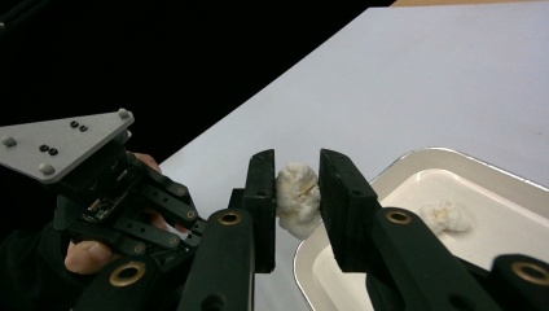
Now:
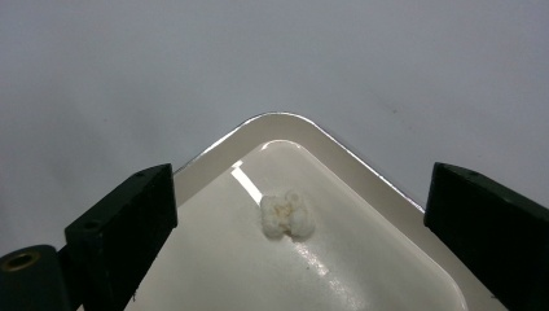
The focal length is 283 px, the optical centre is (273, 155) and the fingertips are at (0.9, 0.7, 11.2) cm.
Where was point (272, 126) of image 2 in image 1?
[421, 159]
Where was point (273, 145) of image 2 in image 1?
[424, 173]
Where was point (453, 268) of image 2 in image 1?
out of view
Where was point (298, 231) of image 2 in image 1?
[455, 226]
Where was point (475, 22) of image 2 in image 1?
out of view
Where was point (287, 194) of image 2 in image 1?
[441, 201]
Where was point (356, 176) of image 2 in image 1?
[502, 185]
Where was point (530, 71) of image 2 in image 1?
out of view
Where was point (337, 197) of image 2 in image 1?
[487, 203]
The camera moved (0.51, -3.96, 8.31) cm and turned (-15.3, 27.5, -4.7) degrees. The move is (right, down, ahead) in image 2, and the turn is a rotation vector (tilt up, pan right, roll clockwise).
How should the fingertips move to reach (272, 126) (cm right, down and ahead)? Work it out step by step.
Same point in image 1: (421, 159)
Lens distortion: small
Corrected for the turn = (421, 159) rotated by (15.3, -27.5, 4.7) degrees = (277, 90)
Disparity in y = 90 - 126 = -36 px
Pixels from centre = 90 - 155 = -65 px
Depth = (focal length · move down - pixels from centre · move ahead) / disparity = (283 · (-3.96) - (-65) · 8.31) / (-36) = (-1120.68 - (-540.15)) / (-36) = -580.53 / (-36) = 16.1 cm
Right of the camera = (x - centre x) · depth / focal length = (272 - 273) · 16.1 / 283 = -0.1 cm
Down from the camera = (y - centre y) · depth / focal length = (126 - 155) · 16.1 / 283 = -1.6 cm
Offset = (right, down, depth) - fingertips = (-0.1, -1.6, 16.1) - (0.9, 0.7, 11.2) = (-1.0, -2.3, 4.9) cm
Between the fingers? no
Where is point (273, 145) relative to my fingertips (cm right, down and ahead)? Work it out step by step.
Same point in image 1: (424, 173)
Lens distortion: small
Corrected for the turn = (424, 173) rotated by (15.3, -27.5, 4.7) degrees = (278, 103)
Disparity in y = 103 - 145 = -42 px
Pixels from centre = 103 - 155 = -52 px
Depth = (focal length · move down - pixels from centre · move ahead) / disparity = (283 · (-3.96) - (-52) · 8.31) / (-42) = (-1120.68 - (-432.12)) / (-42) = -688.56 / (-42) = 16.4 cm
Right of the camera = (x - centre x) · depth / focal length = (273 - 273) · 16.4 / 283 = 0.0 cm
Down from the camera = (y - centre y) · depth / focal length = (145 - 155) · 16.4 / 283 = -0.6 cm
Offset = (right, down, depth) - fingertips = (0.0, -0.6, 16.4) - (0.9, 0.7, 11.2) = (-0.9, -1.3, 5.2) cm
Between the fingers? no
